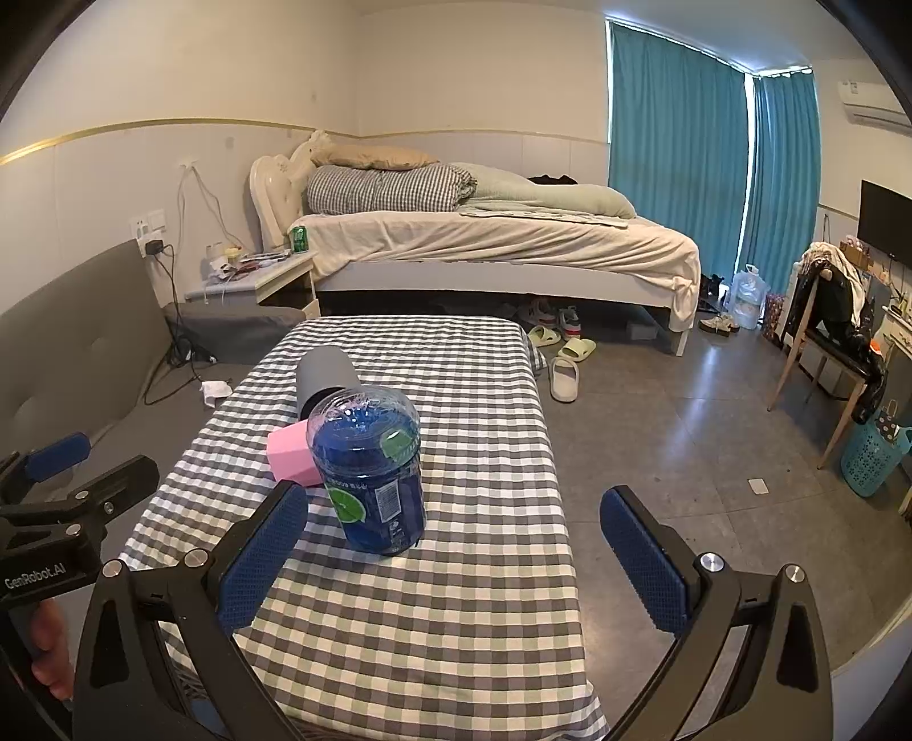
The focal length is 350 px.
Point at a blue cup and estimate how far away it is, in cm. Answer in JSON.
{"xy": [371, 469], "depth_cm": 19.3}
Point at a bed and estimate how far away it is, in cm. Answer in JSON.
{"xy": [485, 244], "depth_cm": 142.7}
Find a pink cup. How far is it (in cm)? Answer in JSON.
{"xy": [287, 452], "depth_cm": 26.2}
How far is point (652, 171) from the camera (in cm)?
231.0
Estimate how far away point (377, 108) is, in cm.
226.3
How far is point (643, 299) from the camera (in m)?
1.426
